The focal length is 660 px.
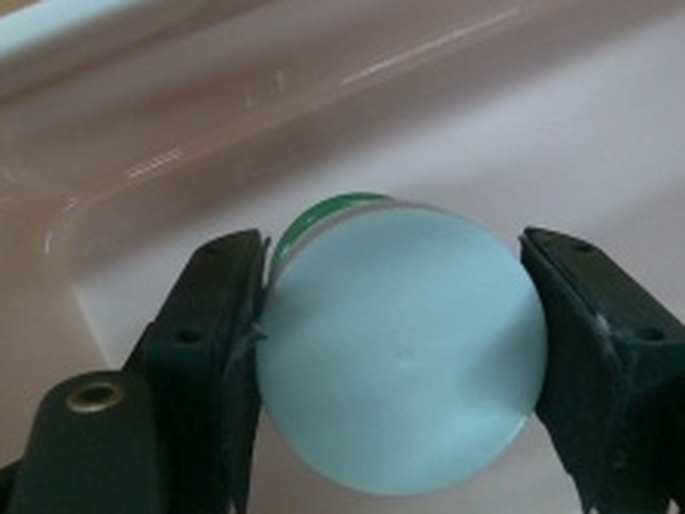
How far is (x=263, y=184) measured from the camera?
0.589 ft

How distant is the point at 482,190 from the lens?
187mm

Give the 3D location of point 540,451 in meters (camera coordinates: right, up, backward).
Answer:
(0.059, -0.058, -0.200)

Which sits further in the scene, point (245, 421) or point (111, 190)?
point (111, 190)

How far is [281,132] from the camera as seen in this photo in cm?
17.8

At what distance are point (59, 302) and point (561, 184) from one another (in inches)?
5.59

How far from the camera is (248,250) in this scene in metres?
0.100

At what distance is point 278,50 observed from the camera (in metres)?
0.174

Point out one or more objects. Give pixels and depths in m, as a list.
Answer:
- small round container (400, 363): 0.090 m

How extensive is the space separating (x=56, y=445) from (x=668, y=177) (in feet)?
0.599

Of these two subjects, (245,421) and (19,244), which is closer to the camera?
(245,421)

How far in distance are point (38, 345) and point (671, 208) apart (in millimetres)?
176

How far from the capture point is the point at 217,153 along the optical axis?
0.580 feet

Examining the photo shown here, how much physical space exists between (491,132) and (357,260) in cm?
11.0

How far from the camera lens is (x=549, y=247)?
9.7 cm

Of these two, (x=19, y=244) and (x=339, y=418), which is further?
(x=19, y=244)

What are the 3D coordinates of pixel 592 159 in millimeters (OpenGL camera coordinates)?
(71, 28, -189)

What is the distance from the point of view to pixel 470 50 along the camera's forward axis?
180 millimetres
